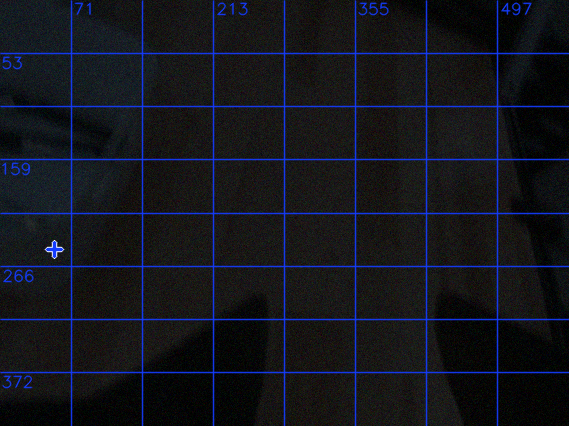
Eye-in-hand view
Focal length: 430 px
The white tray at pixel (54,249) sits 6 inches from the gripper's fingertips.
